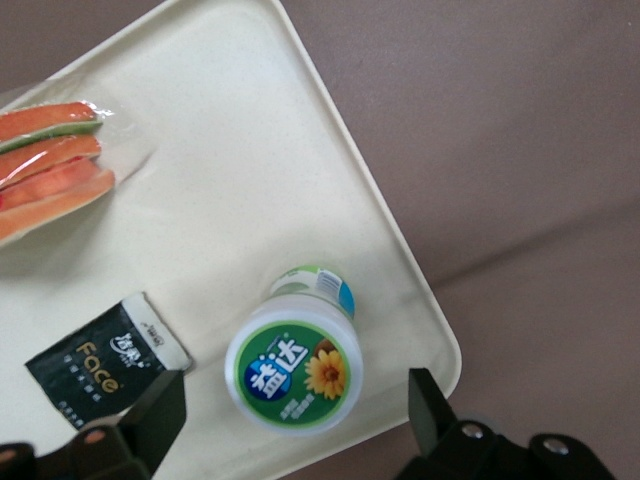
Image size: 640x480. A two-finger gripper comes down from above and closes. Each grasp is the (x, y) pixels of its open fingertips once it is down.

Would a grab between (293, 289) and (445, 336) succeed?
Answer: No

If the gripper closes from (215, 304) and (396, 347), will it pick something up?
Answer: Yes

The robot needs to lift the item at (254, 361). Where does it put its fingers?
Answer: [[221, 320], [382, 362]]

